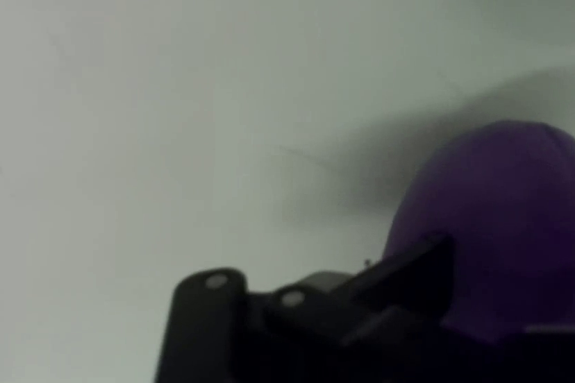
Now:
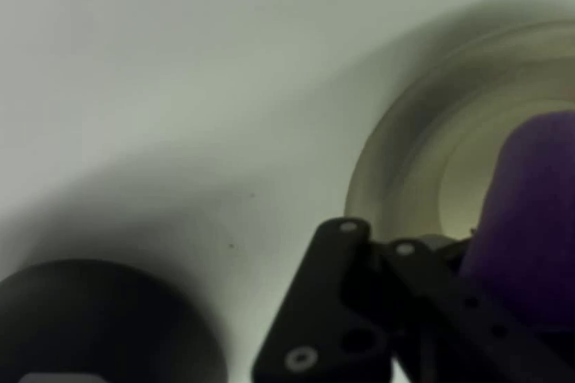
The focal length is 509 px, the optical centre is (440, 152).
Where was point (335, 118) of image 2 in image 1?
out of view
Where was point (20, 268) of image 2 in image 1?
out of view
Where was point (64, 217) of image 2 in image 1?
out of view
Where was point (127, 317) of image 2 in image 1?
out of view
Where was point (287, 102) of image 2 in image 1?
out of view
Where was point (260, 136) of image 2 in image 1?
out of view
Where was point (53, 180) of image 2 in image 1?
out of view
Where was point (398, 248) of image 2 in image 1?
on the gripper
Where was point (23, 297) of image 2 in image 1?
out of view
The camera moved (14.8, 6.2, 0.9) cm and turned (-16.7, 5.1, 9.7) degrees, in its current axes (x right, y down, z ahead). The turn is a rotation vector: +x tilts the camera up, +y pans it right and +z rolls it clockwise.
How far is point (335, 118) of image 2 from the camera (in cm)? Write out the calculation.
In image 1: out of view, so can't triangulate
Depth ≈ 20.5 cm
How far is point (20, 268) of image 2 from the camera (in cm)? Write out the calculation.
In image 1: out of view, so can't triangulate
Depth ≈ 22.4 cm
